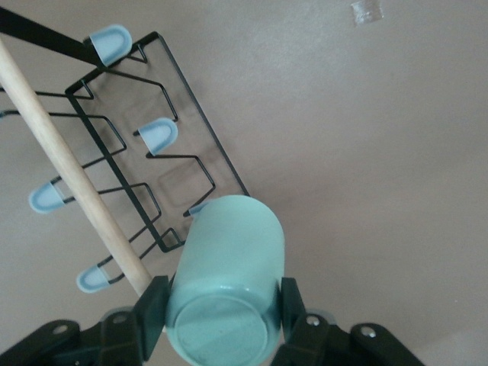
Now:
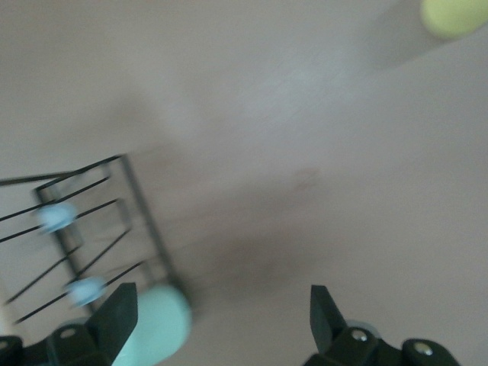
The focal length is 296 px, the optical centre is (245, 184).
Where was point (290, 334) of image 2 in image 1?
[362, 205]
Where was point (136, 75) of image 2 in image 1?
out of view
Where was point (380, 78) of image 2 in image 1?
out of view
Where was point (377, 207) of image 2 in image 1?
[450, 32]
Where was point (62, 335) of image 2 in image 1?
on the gripper
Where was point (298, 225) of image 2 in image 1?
[357, 73]
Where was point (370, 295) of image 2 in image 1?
[450, 143]
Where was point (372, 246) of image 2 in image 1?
[448, 83]
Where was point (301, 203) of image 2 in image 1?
[358, 45]
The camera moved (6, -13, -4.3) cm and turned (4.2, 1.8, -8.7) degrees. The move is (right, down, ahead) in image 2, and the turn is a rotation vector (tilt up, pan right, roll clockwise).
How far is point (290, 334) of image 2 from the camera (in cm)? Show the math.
Match in image 1: (362, 205)
Lens distortion: small
With the camera's turn undone = (362, 205) rotated by (-4.2, -1.8, 8.7) degrees = (346, 243)
Shift in y = 243 - 334 = -91 px
Pixels from centre = 243 - 184 = 59 px
Depth = (focal length · move down - pixels from centre · move ahead) / shift = (296 · (-13) - 59 · (-4.3)) / (-91) = (-3848 - (-253.7)) / (-91) = -3594.3 / (-91) = 39.5 cm
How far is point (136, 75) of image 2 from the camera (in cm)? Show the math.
Match in image 1: out of view, so can't triangulate
Depth ≈ 36.6 cm
